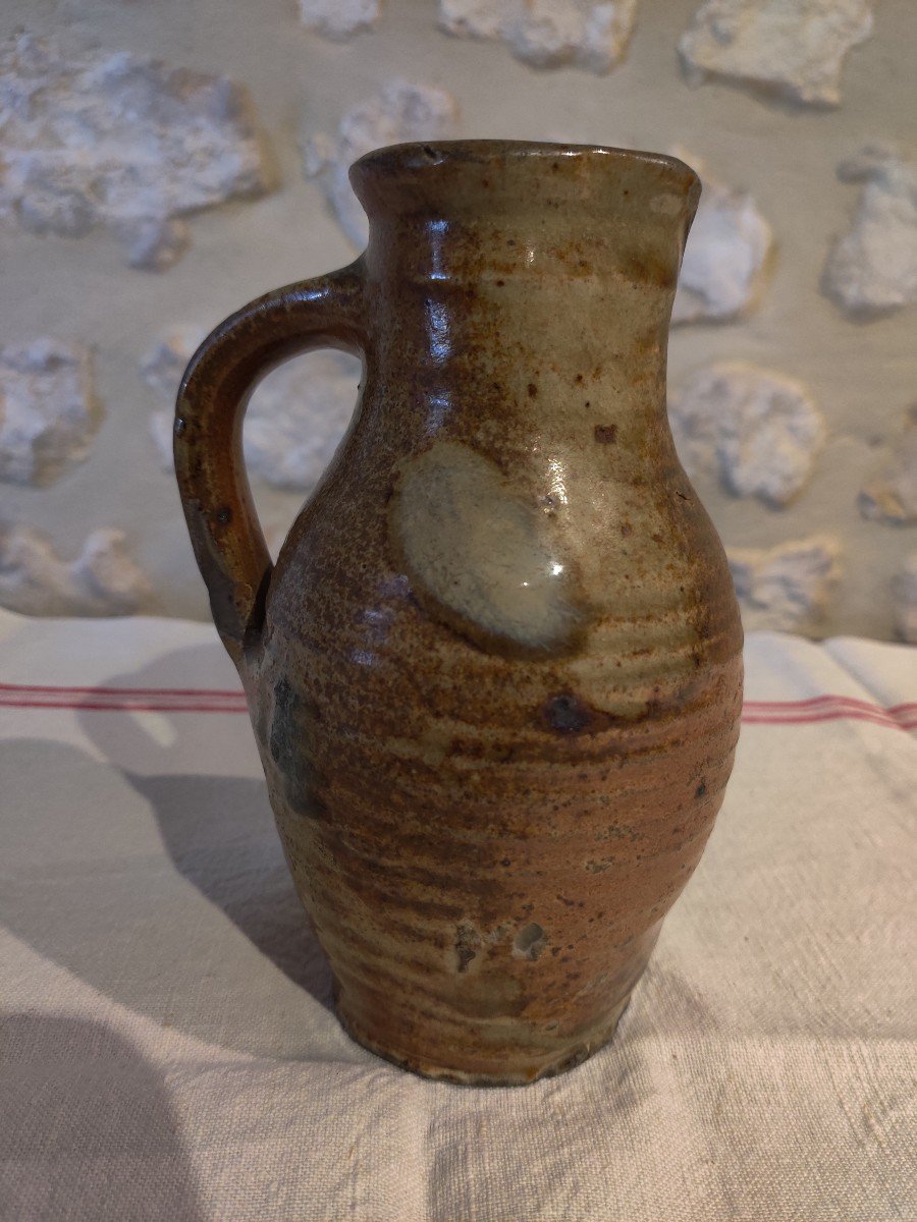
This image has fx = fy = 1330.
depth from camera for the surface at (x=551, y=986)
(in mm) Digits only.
352
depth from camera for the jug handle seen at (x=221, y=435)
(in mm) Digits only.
369
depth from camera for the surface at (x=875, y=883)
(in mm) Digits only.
480
